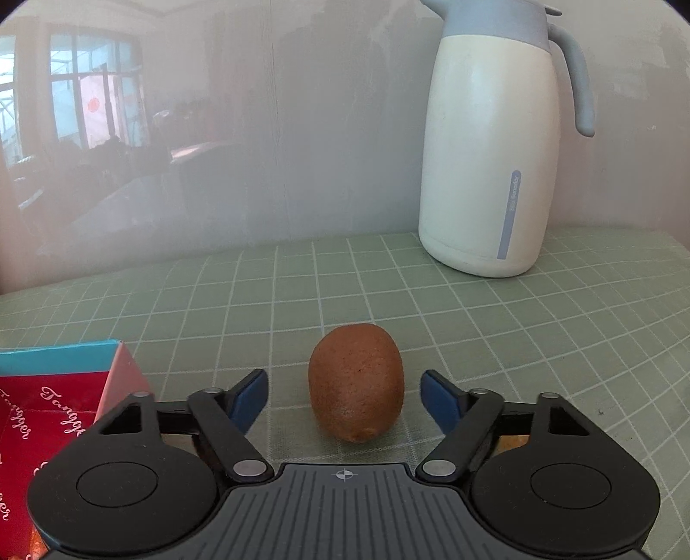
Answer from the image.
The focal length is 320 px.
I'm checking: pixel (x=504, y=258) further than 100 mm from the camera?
Yep.
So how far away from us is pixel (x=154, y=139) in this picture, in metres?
About 0.267 m.
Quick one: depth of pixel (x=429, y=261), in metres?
Around 0.291 m.
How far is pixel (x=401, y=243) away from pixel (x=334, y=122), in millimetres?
Roughly 140 mm.
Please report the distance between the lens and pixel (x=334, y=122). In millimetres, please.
Looks like 288 mm.
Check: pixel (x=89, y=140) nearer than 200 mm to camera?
Nope.
